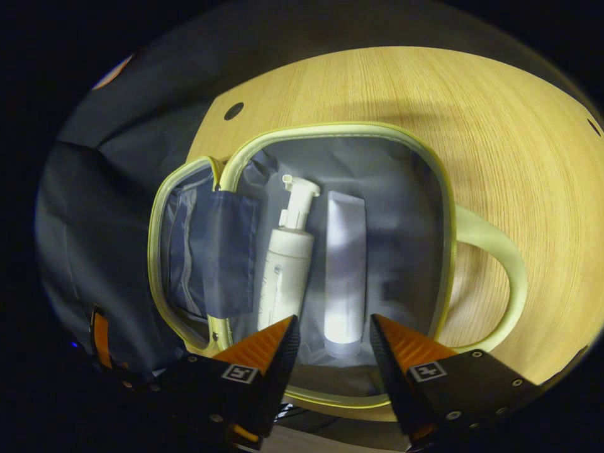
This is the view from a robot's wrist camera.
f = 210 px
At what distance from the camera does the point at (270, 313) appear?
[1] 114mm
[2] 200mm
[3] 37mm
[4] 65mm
2
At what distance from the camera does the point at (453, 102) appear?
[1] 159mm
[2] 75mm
1
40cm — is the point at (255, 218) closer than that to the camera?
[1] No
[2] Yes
2
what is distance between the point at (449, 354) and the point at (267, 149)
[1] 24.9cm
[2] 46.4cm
1
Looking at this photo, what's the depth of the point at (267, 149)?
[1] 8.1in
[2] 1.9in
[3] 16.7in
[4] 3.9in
1
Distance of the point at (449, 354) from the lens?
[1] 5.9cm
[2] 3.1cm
1
